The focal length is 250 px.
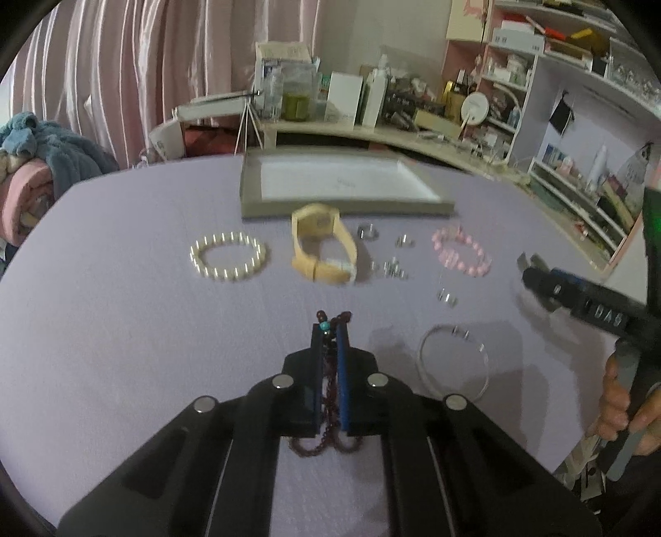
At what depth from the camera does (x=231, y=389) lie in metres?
0.14

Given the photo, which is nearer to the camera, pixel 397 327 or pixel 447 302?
pixel 397 327

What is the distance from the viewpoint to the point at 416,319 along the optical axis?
205mm

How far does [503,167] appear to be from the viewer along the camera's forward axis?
0.76m

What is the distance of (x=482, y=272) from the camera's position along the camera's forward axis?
0.26 metres

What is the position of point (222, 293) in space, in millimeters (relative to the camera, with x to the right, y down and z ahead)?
(-90, 20, 199)

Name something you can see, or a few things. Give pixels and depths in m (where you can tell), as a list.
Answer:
- lilac table [124,331]: 0.154 m
- dark red bead strand [329,397]

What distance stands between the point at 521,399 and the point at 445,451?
0.18 meters

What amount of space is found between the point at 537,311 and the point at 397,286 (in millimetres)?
193

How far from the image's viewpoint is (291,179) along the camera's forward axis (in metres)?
0.36

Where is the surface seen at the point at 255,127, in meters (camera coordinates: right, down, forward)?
(-0.208, -0.398, 0.609)

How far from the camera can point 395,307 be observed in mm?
212

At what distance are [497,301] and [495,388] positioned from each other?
0.350ft

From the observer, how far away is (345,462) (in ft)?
0.39

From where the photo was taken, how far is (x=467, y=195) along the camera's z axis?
0.44m

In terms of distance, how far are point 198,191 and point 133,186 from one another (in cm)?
15.2

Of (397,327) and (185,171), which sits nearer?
(397,327)
